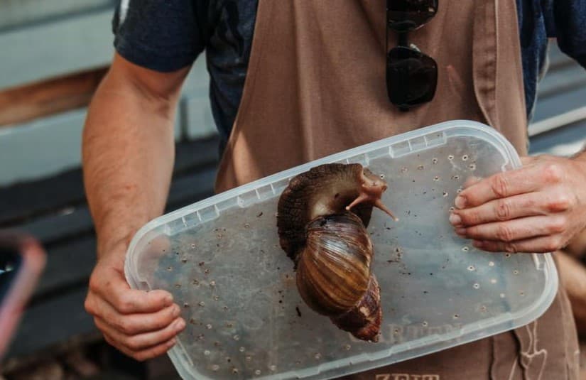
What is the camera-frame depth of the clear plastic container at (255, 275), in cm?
128.1
